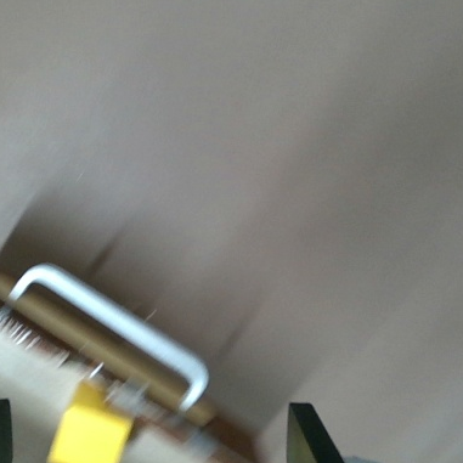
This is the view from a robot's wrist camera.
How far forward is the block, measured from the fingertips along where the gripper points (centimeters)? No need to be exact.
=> Moving straight along its axis, the tool tip reaches the level of the block after 19 centimetres.
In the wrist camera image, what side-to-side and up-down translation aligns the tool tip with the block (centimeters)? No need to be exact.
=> Centering the claw on the block means moving it 6 centimetres to the left and 11 centimetres down.
